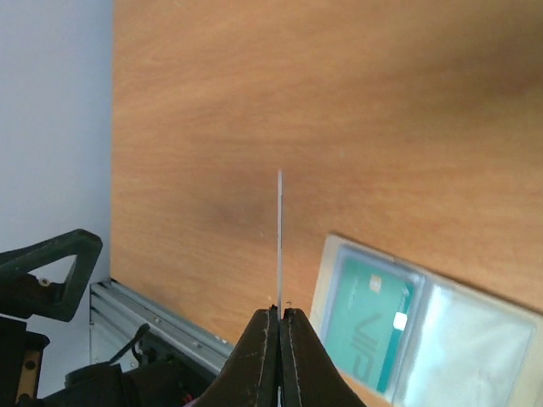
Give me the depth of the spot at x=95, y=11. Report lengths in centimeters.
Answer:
That's 63 cm.
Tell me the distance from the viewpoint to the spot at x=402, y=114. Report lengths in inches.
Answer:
Around 10 in.
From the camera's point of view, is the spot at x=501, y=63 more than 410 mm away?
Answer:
no
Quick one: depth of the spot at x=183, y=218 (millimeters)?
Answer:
Approximately 445 mm.
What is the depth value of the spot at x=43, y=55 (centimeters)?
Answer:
It's about 58 cm away.
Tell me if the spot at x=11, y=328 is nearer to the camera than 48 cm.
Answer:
yes
